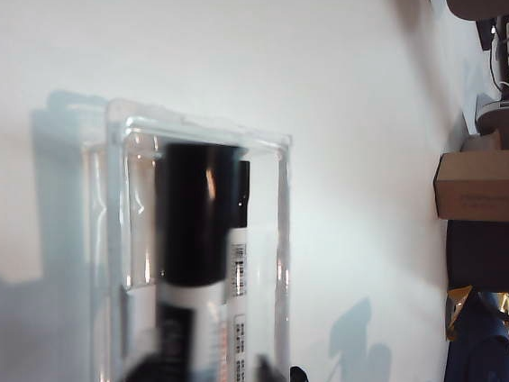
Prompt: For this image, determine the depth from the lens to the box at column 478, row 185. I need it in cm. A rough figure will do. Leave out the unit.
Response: 50

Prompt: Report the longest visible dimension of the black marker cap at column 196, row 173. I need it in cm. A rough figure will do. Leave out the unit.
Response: 6

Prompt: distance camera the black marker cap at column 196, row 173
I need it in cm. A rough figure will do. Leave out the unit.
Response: 16

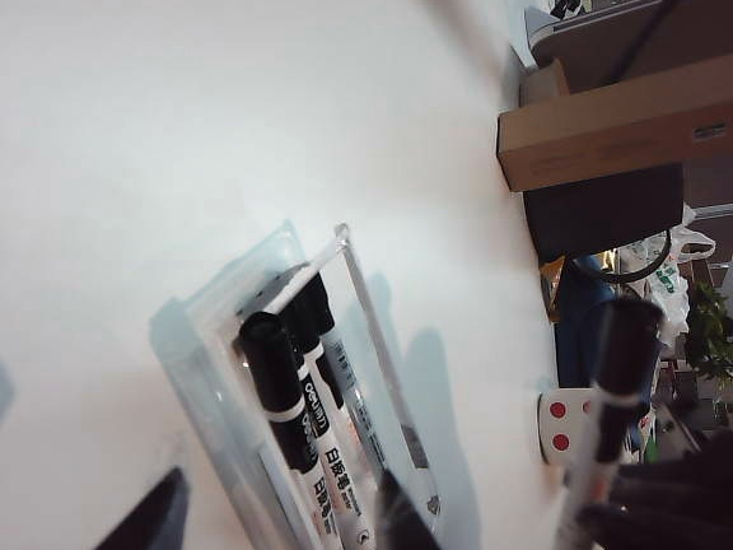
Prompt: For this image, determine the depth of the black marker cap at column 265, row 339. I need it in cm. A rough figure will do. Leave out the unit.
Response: 18

